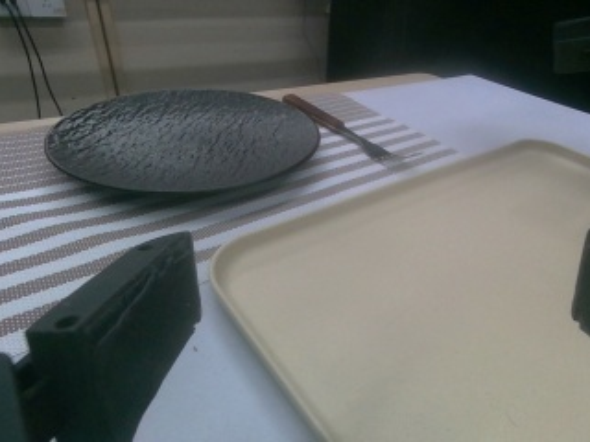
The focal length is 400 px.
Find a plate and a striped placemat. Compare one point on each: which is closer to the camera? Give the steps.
Plate: pixel (185, 140), depth ≈ 35.0 cm
Striped placemat: pixel (47, 225), depth ≈ 24.5 cm
Depths: 24.5 < 35.0
Answer: striped placemat
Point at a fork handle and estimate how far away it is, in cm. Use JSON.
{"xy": [329, 122], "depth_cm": 43.1}
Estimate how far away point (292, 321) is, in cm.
20.2
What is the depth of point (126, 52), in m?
1.311
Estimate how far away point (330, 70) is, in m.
1.734
